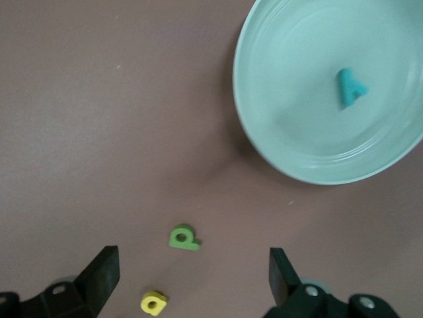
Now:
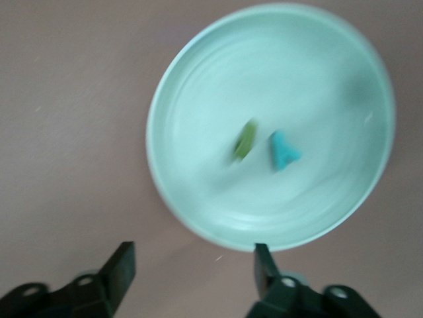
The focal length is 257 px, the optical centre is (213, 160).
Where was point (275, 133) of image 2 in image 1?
[342, 71]
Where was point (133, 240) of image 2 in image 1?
[211, 191]
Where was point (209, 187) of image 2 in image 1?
[283, 128]
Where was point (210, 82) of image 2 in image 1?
[282, 24]
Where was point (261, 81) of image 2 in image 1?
[328, 20]
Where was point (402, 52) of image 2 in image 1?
out of view
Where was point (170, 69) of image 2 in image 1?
[254, 8]
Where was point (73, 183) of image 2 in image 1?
[152, 138]
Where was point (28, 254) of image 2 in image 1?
[111, 216]
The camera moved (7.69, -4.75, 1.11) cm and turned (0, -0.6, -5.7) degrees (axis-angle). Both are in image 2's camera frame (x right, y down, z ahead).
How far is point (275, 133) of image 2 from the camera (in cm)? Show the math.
In image 1: (342, 71)
Lens distortion: small
Without the rotation = (342, 71) rotated by (0, 0.6, 5.7) degrees = (354, 84)
Disparity in x = 354 - 275 = 79 px
Pixels from centre = 354 - 213 = 141 px
Depth = (focal length * move right - pixels from centre * move ahead) / disparity = (257 * 7.69 - 141 * 1.11) / 79 = (1976.33 - 156.51) / 79 = 1819.82 / 79 = 23.0 cm
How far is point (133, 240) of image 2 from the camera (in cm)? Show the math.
In image 1: (211, 191)
Lens distortion: small
Without the rotation = (211, 191) rotated by (0, 0.6, 5.7) degrees = (211, 191)
Disparity in x = 211 - 133 = 78 px
Pixels from centre = 211 - 213 = -2 px
Depth = (focal length * move right - pixels from centre * move ahead) / disparity = (257 * 7.69 - (-2) * 1.11) / 78 = (1976.33 - (-2.22)) / 78 = 1978.55 / 78 = 25.4 cm
